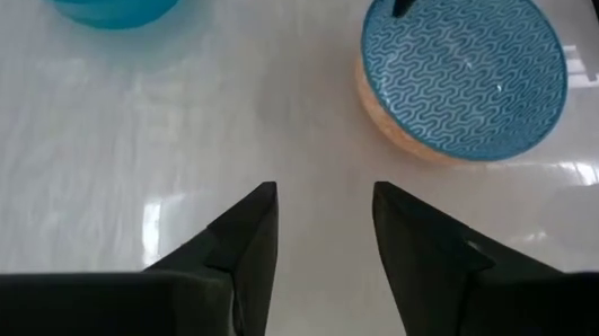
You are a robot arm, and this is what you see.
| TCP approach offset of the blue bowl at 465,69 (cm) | 14.1 |
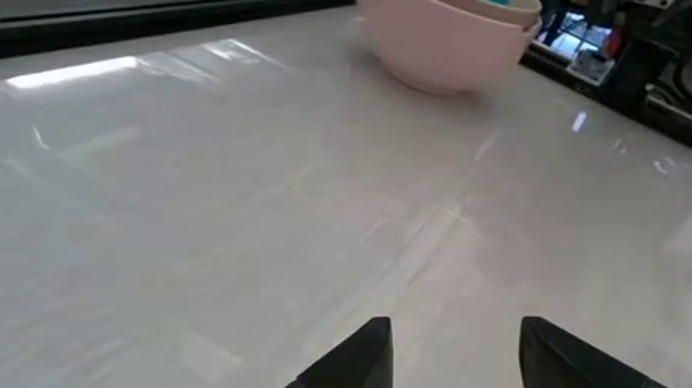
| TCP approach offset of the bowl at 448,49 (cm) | 41.0 |
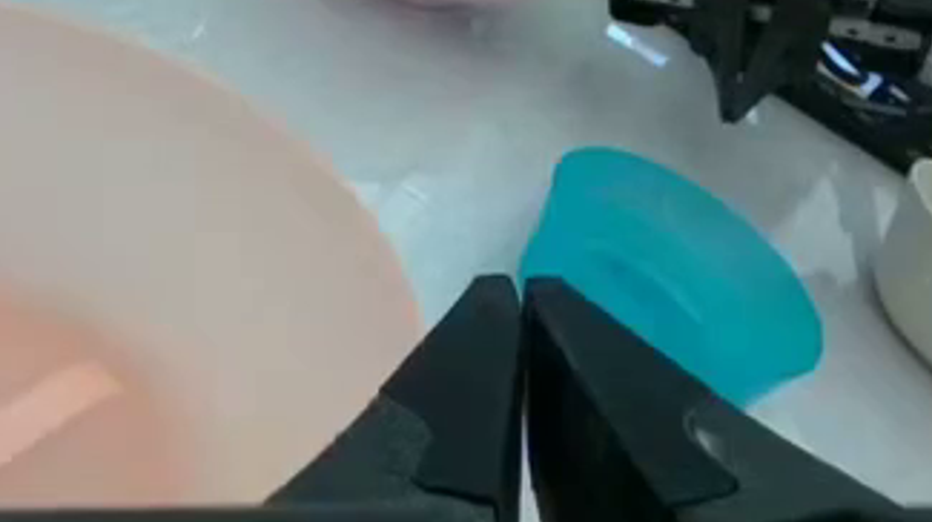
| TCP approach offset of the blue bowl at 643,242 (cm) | 29.1 |
